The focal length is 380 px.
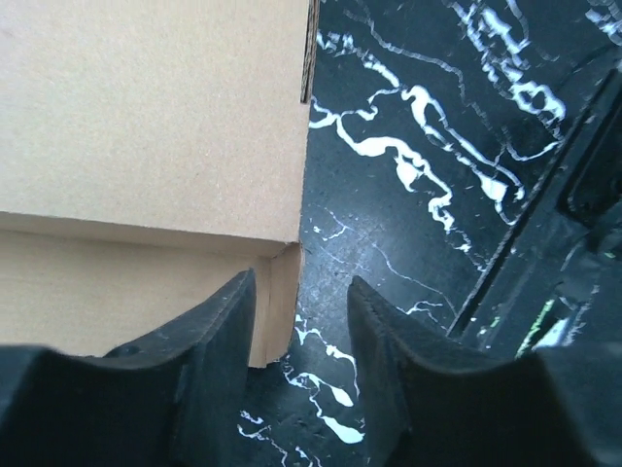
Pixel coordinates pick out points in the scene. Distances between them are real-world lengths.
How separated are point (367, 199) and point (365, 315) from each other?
14.1 centimetres

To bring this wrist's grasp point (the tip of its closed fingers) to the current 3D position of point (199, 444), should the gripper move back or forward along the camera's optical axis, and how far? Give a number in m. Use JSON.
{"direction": "back", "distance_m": 0.079}

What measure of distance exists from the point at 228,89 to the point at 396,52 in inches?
5.55

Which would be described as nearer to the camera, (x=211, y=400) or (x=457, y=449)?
(x=457, y=449)

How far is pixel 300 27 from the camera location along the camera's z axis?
0.167m

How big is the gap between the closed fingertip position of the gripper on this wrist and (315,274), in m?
0.072

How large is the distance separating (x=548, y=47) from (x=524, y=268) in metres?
0.162

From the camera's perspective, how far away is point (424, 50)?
251mm

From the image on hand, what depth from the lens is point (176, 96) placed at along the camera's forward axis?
153 millimetres

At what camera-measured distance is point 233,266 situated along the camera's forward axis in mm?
207

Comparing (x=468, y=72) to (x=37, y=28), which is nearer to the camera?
(x=37, y=28)

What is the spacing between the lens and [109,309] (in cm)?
19.3

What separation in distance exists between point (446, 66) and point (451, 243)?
4.69 inches

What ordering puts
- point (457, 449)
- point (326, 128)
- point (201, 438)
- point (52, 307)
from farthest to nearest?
point (326, 128), point (52, 307), point (201, 438), point (457, 449)

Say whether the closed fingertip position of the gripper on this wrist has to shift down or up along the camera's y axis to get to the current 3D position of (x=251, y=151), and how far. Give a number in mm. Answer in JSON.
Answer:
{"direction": "up", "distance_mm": 54}

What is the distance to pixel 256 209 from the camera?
0.155 m

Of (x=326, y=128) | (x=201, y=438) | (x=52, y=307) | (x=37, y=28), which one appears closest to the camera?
(x=201, y=438)

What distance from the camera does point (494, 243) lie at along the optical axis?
0.246 m

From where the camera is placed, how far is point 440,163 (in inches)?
9.63

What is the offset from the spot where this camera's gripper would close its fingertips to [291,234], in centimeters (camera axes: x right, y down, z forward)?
(-0.3, -1.9, 0.7)

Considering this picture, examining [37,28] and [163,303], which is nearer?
[37,28]

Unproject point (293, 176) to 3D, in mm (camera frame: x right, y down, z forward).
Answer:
(-5, -25, 159)

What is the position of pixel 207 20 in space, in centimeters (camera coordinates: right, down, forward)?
(-4.1, -9.1, 15.9)

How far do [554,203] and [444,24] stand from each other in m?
0.144

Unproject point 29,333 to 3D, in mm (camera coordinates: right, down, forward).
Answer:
(-134, 47, 184)

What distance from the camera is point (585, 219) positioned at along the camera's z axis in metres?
0.259

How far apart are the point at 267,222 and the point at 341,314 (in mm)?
91
